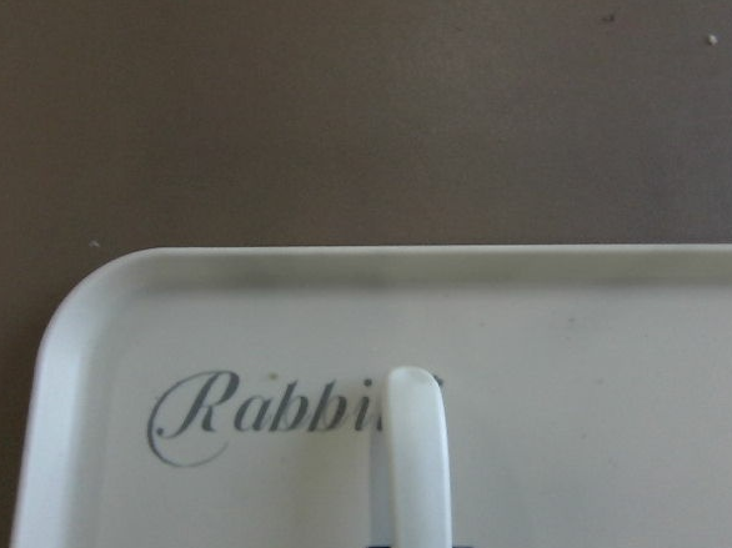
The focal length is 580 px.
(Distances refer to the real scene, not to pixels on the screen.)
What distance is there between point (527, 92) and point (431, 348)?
0.097m

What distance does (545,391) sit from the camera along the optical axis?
17.3cm

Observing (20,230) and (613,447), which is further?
(20,230)

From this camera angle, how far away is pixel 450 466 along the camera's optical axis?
0.551 ft

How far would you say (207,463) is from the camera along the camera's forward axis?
6.65 inches

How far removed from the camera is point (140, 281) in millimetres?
177

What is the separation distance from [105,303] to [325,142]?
8.7 cm

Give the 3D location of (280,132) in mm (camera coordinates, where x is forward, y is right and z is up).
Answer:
(199, -29, 49)

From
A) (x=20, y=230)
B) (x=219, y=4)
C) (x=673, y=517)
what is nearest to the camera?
(x=673, y=517)

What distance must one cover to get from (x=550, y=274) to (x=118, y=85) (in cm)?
16.2

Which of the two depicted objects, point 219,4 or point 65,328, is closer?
point 65,328

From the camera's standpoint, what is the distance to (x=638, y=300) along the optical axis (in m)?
0.179

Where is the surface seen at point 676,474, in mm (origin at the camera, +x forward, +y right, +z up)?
(167, 90, -58)

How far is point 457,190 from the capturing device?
192 millimetres

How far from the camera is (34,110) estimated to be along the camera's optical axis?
20.3 cm

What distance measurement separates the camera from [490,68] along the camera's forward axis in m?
0.204

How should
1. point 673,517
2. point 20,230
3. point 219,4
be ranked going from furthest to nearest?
point 219,4 → point 20,230 → point 673,517

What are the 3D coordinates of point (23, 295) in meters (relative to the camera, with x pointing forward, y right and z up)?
(0.186, -0.110, -0.007)

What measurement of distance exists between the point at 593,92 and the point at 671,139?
0.030m

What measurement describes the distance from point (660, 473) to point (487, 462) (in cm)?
5.0

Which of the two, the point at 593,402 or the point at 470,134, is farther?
the point at 470,134

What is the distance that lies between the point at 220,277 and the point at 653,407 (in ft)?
0.447

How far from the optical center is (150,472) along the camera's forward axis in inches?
6.64
